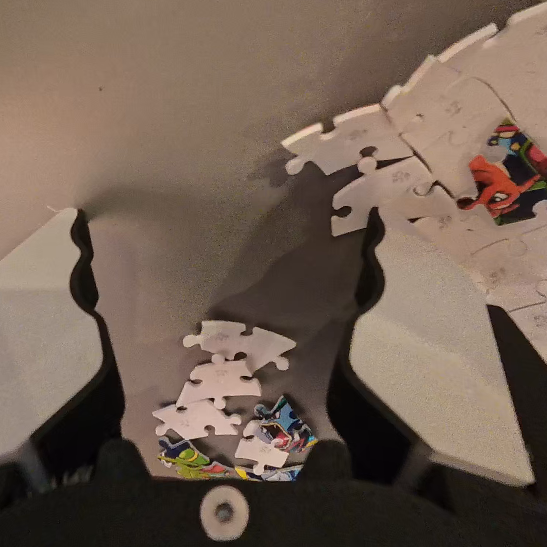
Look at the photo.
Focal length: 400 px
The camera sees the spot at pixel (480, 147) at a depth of 12.8cm.
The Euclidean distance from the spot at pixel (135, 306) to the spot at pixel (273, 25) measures 11.2cm.
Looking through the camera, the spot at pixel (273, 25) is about 10.6cm away.
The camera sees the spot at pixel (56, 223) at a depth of 10.3cm.
